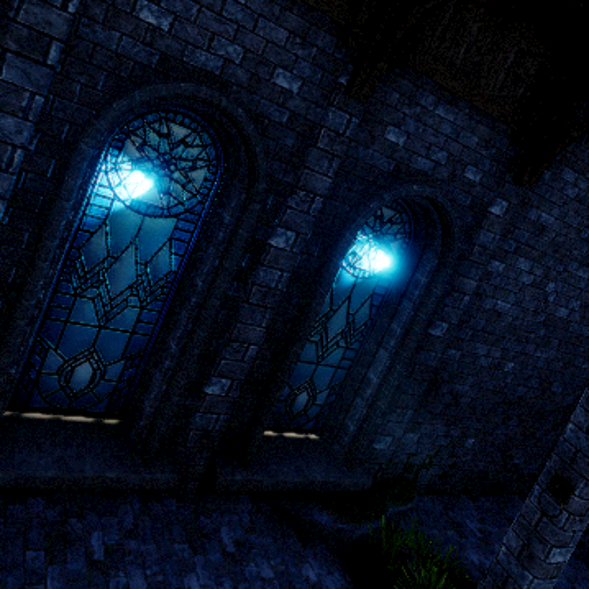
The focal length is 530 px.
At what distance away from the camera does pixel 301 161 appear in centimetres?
568

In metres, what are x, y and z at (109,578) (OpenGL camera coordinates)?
(-1.79, -2.71, -5.71)

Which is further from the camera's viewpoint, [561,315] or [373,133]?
[561,315]

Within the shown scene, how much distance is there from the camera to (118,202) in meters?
5.49

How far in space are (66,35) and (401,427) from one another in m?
6.80

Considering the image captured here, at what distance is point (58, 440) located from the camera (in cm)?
607

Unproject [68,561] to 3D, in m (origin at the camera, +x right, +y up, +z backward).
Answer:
(-2.19, -2.54, -5.68)

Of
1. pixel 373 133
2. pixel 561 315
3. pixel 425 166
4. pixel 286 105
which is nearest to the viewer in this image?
pixel 286 105

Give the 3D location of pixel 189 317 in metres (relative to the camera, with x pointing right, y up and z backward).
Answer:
(-1.14, -0.21, -5.93)

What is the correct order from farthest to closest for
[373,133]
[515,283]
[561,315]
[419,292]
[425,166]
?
[561,315] → [515,283] → [419,292] → [425,166] → [373,133]

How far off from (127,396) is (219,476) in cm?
146

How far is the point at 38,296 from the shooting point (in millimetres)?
5156

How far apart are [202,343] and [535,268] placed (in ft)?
17.6

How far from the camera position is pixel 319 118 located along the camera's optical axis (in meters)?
5.53

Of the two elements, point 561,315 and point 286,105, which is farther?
point 561,315

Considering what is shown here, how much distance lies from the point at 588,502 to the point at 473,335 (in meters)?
2.95

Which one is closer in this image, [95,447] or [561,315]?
[95,447]

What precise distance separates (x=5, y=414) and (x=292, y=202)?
383cm

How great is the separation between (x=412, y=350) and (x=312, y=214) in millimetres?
2585

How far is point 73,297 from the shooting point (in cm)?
577

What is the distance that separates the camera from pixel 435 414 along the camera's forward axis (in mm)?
8611

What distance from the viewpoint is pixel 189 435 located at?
21.8ft

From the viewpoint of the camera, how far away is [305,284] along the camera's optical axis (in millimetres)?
6457
